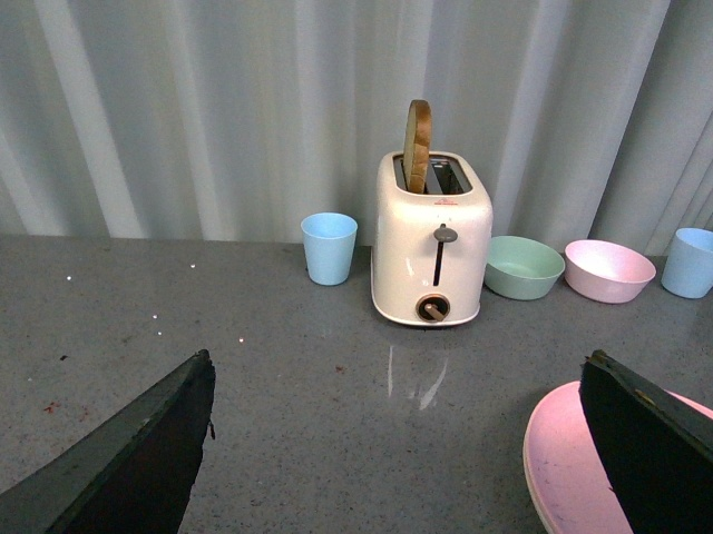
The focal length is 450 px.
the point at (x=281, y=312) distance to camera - 59.0 centimetres
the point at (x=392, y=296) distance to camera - 54.2 centimetres
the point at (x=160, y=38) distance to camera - 59.4 centimetres
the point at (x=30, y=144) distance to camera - 67.9 centimetres
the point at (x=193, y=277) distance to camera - 65.3 centimetres
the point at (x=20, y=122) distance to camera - 65.8 centimetres
